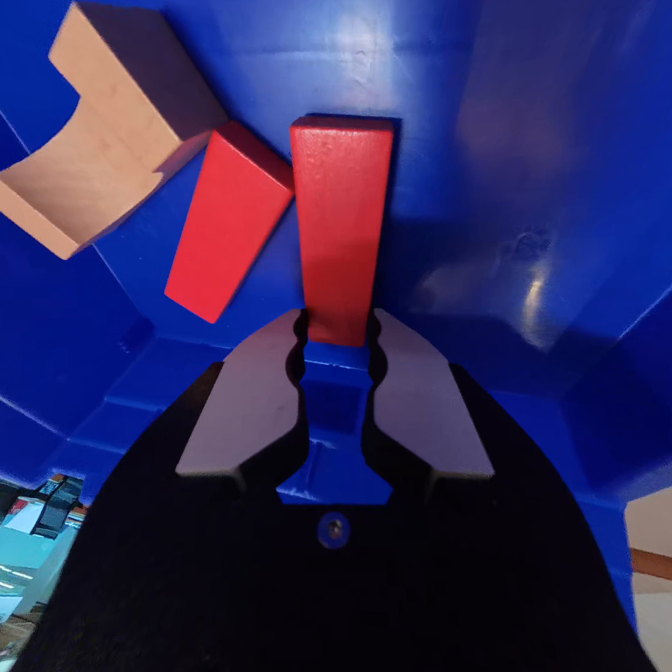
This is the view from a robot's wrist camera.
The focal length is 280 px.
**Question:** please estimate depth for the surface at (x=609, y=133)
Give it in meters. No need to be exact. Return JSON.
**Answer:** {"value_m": 0.08}

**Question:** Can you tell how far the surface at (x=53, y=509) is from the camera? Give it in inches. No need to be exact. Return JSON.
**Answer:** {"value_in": 132}

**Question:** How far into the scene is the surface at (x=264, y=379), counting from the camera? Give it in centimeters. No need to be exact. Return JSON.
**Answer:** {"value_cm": 9}

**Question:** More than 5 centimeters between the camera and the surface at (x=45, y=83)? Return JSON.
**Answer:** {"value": true}

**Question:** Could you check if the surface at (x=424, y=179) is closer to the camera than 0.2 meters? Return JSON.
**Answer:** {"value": true}

